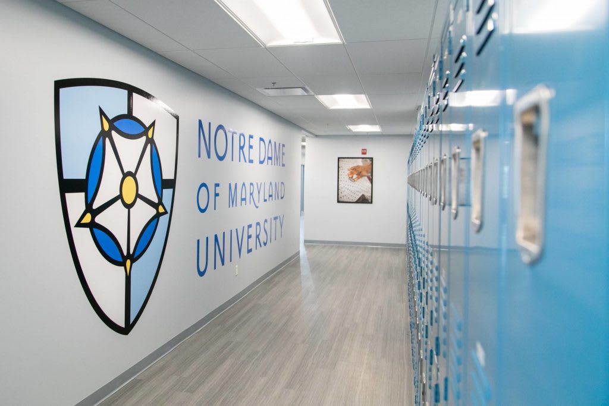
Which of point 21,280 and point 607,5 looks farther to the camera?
point 21,280

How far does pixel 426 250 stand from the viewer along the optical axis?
1.60 meters

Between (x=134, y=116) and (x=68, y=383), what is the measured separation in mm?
1653

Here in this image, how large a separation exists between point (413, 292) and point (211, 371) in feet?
5.24

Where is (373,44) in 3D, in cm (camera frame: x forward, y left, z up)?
(283, -45, 103)

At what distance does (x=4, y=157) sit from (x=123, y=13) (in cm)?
101

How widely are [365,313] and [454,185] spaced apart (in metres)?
4.13

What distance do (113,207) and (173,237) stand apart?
0.80 meters

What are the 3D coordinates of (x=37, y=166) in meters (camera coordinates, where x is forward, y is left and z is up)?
(2.17, 1.33, 0.18)

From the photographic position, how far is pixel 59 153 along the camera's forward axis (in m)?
2.28

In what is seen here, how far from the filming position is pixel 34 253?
7.11 feet

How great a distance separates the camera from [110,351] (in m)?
2.72

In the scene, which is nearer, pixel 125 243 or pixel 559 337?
pixel 559 337

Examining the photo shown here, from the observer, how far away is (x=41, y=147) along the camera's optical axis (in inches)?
85.9

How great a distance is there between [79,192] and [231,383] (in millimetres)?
1602

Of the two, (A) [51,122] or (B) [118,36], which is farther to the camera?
(B) [118,36]

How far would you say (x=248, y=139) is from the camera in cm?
510

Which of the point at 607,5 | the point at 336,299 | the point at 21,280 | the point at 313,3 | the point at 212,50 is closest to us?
the point at 607,5

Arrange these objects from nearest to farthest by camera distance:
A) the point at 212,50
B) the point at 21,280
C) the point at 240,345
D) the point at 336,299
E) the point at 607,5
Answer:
the point at 607,5, the point at 21,280, the point at 212,50, the point at 240,345, the point at 336,299

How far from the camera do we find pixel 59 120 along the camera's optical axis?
2.28 meters

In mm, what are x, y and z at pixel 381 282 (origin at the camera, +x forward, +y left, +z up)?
(5973, -1057, -1094)

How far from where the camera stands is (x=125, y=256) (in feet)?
9.28

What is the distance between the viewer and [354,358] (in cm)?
346
